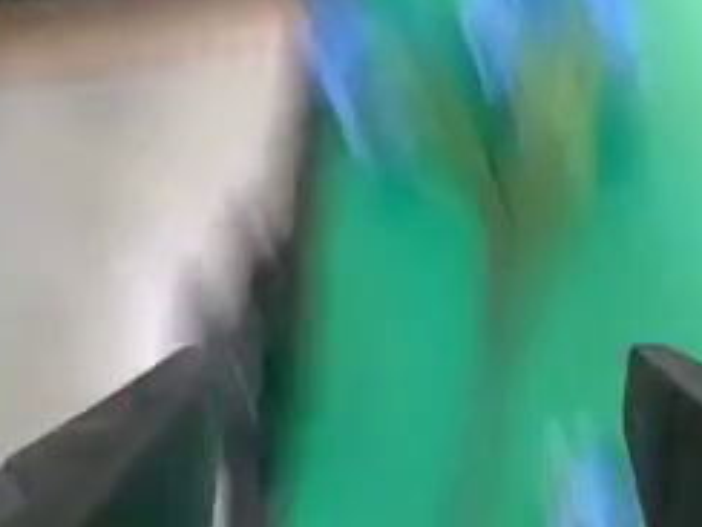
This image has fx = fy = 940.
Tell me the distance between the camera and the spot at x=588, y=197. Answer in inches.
Approx. 16.0 in.
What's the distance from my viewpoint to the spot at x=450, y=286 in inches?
Approx. 15.6 in.
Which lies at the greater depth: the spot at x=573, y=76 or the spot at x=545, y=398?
The spot at x=573, y=76.
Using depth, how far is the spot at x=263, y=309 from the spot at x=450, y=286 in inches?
Approx. 3.2 in.
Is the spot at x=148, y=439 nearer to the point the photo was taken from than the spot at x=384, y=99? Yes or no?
Yes.
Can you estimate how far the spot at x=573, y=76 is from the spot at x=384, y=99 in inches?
Approx. 3.7 in.
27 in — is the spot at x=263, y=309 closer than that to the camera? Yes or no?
Yes.
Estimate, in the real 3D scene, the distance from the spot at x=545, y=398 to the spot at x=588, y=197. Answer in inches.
Approx. 3.9 in.
